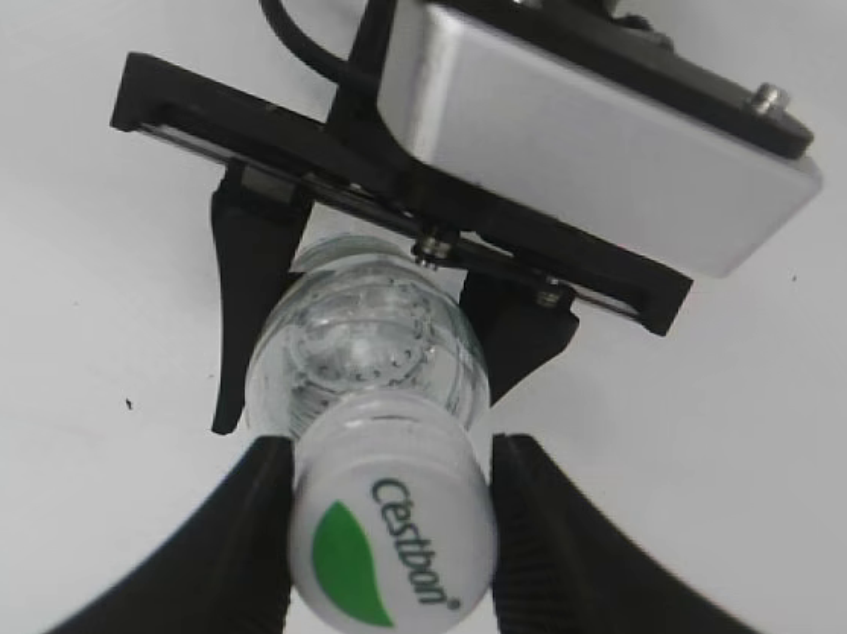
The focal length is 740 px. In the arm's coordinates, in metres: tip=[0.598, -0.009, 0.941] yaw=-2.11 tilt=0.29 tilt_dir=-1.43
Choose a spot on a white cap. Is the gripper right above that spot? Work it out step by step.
White cap: pixel (391, 538)
Going straight down, the gripper lands at: (395, 493)
Offset right in the picture ~ -0.004 m
Offset up in the picture ~ 0.001 m
Picture right, in the arm's axes = (cos(yaw), sin(yaw)) = (cos(-2.11), sin(-2.11)) = (-0.513, -0.858)
Picture up, in the arm's axes = (-sin(yaw), cos(yaw)) = (0.858, -0.513)
Move = offset right * picture right + offset up * picture up = -0.004 * (-0.513, -0.858) + 0.001 * (0.858, -0.513) = (0.003, 0.003) m
New position = tip + move = (0.598, -0.009) + (0.003, 0.003) = (0.601, -0.006) m
Distance to move = sqrt(0.003**2 + 0.003**2) = 0.004 m
Lined up (within 0.02 m)? 0.004 < 0.02, so yes
